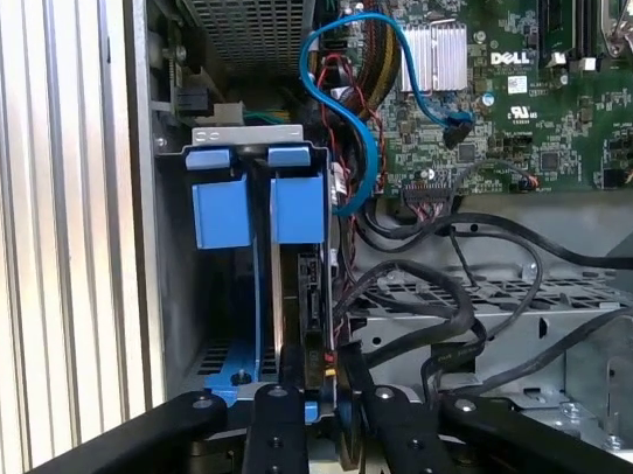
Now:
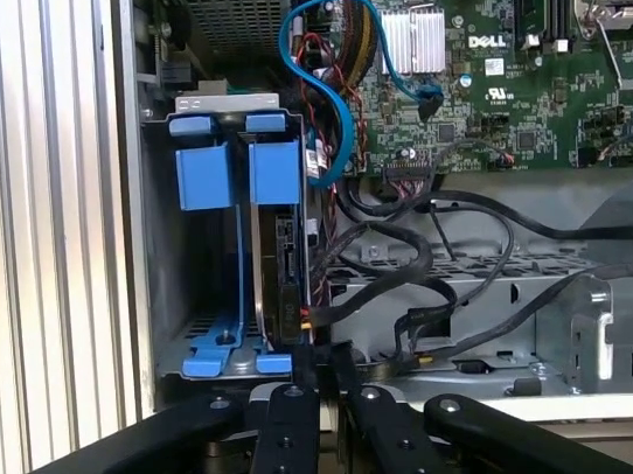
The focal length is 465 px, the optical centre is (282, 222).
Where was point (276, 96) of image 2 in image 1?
[300, 127]
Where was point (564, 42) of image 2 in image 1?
[592, 60]
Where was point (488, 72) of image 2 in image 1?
[511, 90]
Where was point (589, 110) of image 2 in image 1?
[615, 130]
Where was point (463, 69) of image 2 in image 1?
[484, 87]
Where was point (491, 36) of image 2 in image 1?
[514, 53]
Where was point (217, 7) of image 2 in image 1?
[235, 28]
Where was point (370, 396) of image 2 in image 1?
on the gripper
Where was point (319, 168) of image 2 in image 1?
[337, 194]
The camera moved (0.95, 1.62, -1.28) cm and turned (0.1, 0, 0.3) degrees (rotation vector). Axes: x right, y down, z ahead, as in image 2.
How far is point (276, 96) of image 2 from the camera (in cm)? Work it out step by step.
In image 1: (300, 127)
Lens distortion: small
Without the rotation = (300, 127) rotated by (-0.1, 0, -0.3) degrees = (299, 128)
Parallax in y = 128 - 96 = 32 px
Pixels from centre = 128 - 222 = -94 px
Depth = (focal length * move down - pixels from centre * move ahead) / parallax = (465 * 1.62 - (-94) * (-1.28)) / 32 = (753.3 - 120.32) / 32 = 632.98 / 32 = 19.8 cm
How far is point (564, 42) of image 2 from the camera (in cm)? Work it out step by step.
In image 1: (592, 60)
Lens distortion: small
Without the rotation = (592, 60) rotated by (-0.1, 0, -0.3) degrees = (591, 59)
Parallax in x = 591 - 564 = 27 px
Pixels from centre = 591 - 282 = 309 px
Depth = (focal length * move right - pixels from centre * move ahead) / parallax = (465 * 0.95 - 309 * (-1.28)) / 27 = (441.75 - (-395.52)) / 27 = 837.27 / 27 = 31.0 cm
